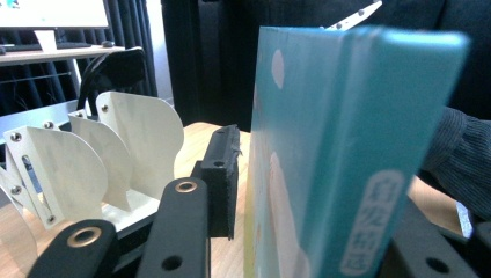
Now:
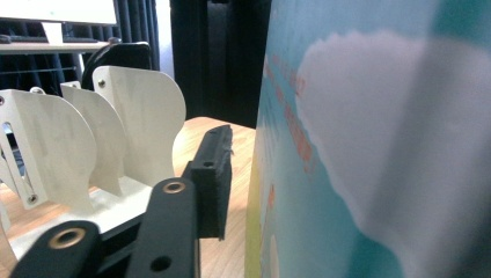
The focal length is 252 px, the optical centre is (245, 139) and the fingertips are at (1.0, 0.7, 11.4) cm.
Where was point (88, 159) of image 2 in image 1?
[98, 181]
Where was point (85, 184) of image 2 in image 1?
[96, 203]
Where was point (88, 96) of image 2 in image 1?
[94, 125]
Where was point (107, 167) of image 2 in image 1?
[113, 183]
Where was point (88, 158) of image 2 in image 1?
[98, 180]
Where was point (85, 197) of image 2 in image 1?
[97, 215]
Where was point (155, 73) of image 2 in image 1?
[153, 98]
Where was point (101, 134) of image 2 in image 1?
[107, 157]
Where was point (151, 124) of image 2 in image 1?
[152, 142]
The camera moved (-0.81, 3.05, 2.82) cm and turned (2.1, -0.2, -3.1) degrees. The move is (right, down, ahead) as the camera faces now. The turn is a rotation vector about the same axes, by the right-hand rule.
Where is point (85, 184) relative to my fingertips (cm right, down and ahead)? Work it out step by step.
Same point in image 1: (96, 203)
Lens distortion: small
Corrected for the turn = (96, 203) rotated by (-2.1, 0.2, 3.1) degrees = (92, 205)
Parallax in y = 205 − 184 = 21 px
Pixels from centre = 205 − 139 = 66 px
Depth = (focal length × move down − pixels from centre × move ahead) ÷ parallax = (252 × 3.05 − 66 × 2.82) ÷ 21 = (768.6 − 186.12) ÷ 21 = 582.48 ÷ 21 = 27.7 cm
Right of the camera ≈ -17.8 cm
Down from the camera ≈ 5.1 cm
Offset = (right, down, depth) − fingertips = (-17.8, 5.1, 27.7) − (1.0, 0.7, 11.4) = (-18.8, 4.4, 16.3) cm
Between the fingers? no
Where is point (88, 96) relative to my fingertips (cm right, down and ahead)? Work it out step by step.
Same point in image 1: (94, 125)
Lens distortion: small
Corrected for the turn = (94, 125) rotated by (-2.1, 0.2, 3.1) degrees = (96, 126)
Parallax in y = 126 − 96 = 30 px
Pixels from centre = 126 − 139 = -13 px
Depth = (focal length × move down − pixels from centre × move ahead) ÷ parallax = (252 × 3.05 − (-13) × 2.82) ÷ 30 = (768.6 − (-36.66)) ÷ 30 = 805.26 ÷ 30 = 26.8 cm
Right of the camera = (x − centre x) × depth ÷ focal length = (88 − 245) × 26.8 ÷ 252 = -16.7 cm
Down from the camera = (y − centre y) × depth ÷ focal length = (96 − 139) × 26.8 ÷ 252 = -4.6 cm
Offset = (right, down, depth) − fingertips = (-16.7, -4.6, 26.8) − (1.0, 0.7, 11.4) = (-17.7, -5.3, 15.4) cm
Between the fingers? no
